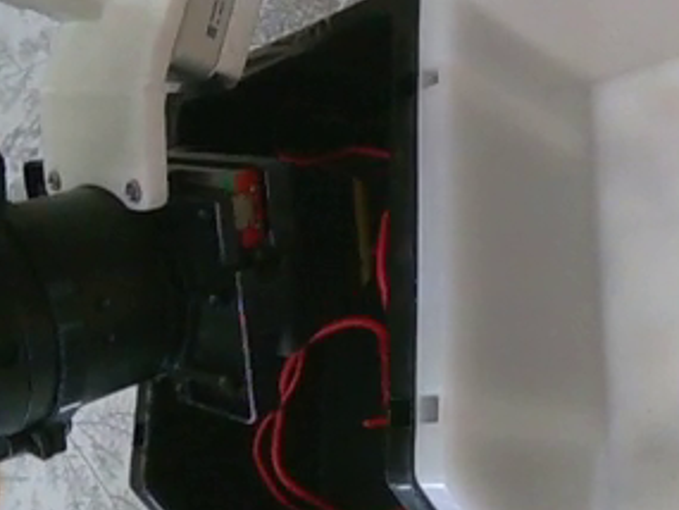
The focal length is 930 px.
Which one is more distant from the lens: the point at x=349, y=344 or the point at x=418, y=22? point at x=349, y=344
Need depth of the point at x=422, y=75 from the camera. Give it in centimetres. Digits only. 25.3
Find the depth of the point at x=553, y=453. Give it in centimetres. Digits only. 25.1
